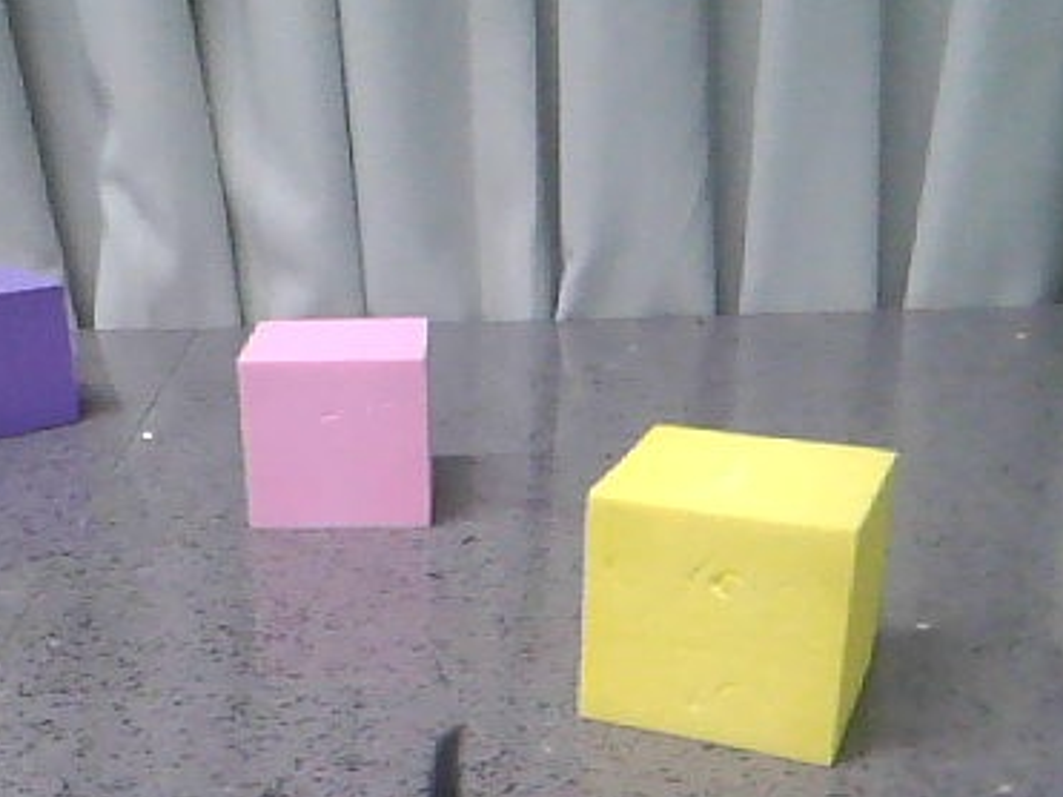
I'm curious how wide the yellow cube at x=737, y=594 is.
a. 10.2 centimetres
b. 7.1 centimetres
b
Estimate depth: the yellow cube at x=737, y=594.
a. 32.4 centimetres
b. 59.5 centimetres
a
